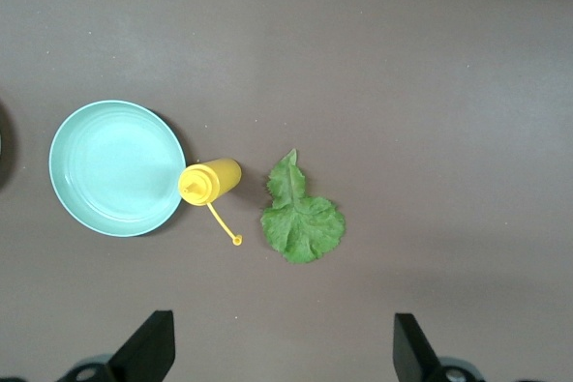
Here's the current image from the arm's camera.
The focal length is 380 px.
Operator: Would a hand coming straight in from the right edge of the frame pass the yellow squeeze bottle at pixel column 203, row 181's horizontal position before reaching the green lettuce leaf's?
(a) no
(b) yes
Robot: a
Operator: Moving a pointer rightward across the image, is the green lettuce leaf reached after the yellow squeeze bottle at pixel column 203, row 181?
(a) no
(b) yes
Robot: b
